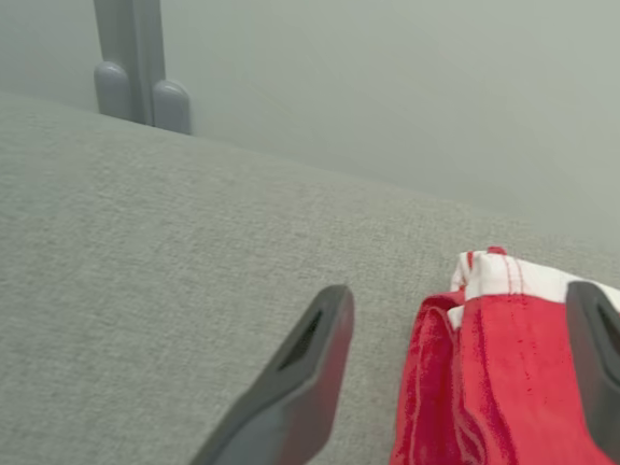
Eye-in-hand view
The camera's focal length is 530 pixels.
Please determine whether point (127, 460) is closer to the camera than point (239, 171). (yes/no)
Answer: Yes
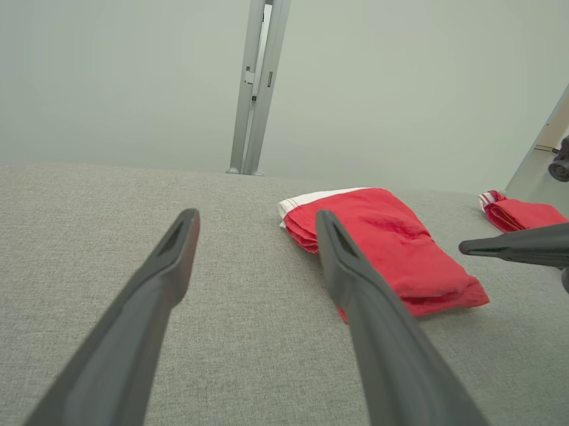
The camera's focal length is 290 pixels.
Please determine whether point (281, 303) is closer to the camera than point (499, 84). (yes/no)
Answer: Yes
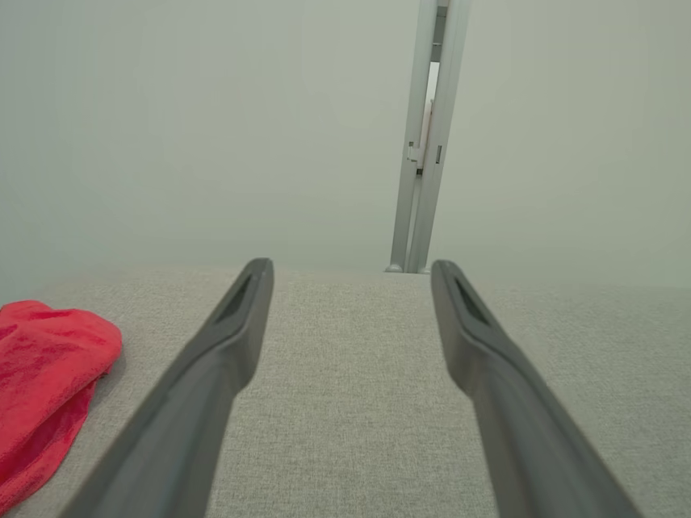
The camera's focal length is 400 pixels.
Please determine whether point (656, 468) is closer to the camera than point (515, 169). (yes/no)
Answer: Yes
